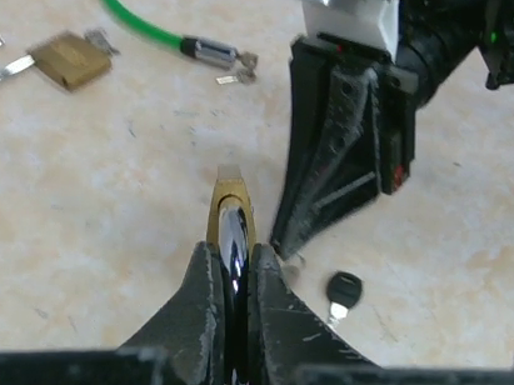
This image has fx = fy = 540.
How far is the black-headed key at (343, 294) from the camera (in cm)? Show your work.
Actual size ≈ 3.5 cm
Edges: (343, 271), (343, 318)
Size in the image = 318 − 271 = 47 px
Depth = focal length × actual size ÷ size in the image = 540 × 3.5 ÷ 47 = 40.2 cm
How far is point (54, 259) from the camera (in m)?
0.40
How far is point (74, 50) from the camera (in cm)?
52.5
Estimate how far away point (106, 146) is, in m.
0.47
